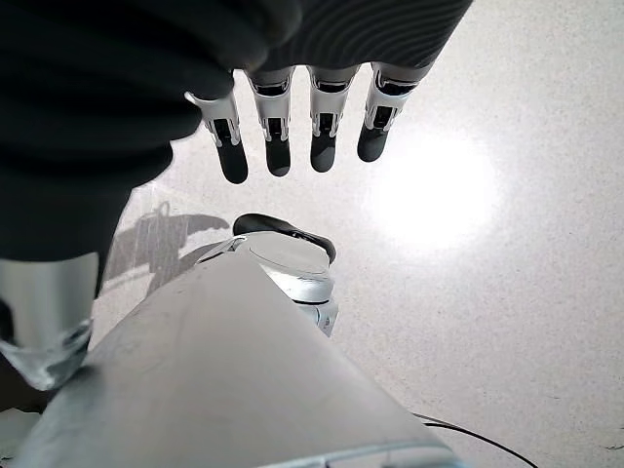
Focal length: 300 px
**distance from camera to the spot at pixel 604,111? I need it in cm.**
59.8 centimetres

**Estimate how far from the lens the floor at 467,253 is. I need it in cm.**
61.5 centimetres

**From the camera, how far is the spot at pixel 591,331? I need it in cm.**
62.9 centimetres

**Estimate the distance between the camera and the spot at pixel 420,289. I need it in cm.**
61.8 centimetres

